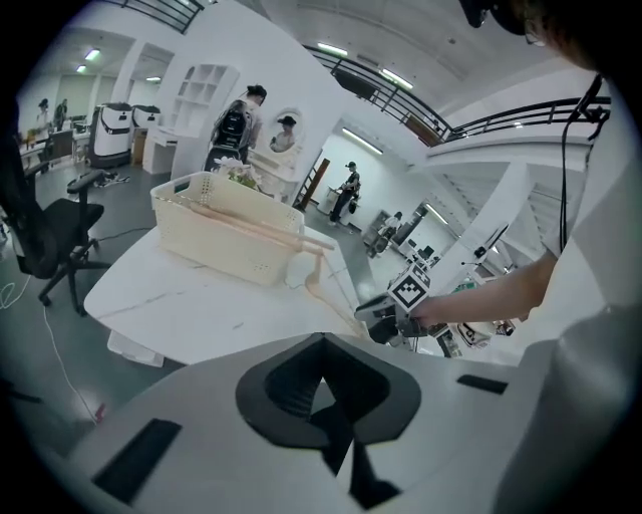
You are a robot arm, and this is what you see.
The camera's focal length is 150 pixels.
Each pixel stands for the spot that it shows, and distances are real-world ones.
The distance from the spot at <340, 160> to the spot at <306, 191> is 53.4 inches.
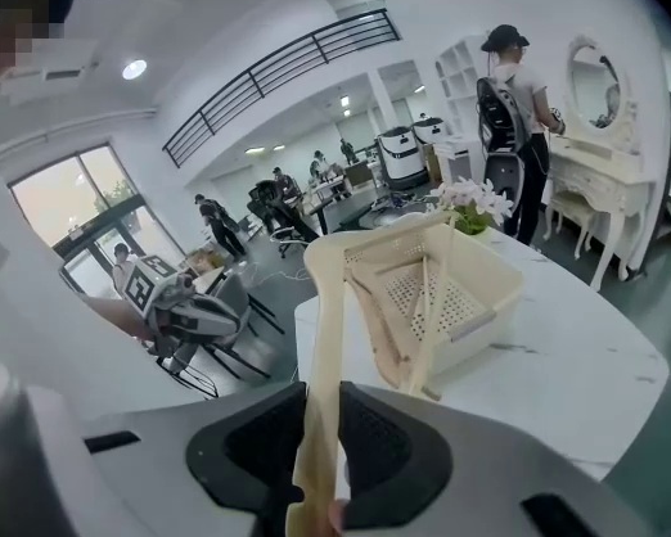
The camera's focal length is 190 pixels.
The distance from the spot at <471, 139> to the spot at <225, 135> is 188.0 inches.
